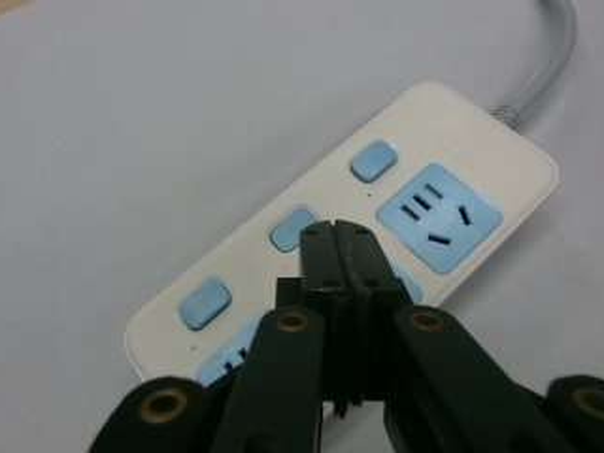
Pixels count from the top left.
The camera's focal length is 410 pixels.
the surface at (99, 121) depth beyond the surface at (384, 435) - 76 mm
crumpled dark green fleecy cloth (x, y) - crumpled dark green fleecy cloth not visible
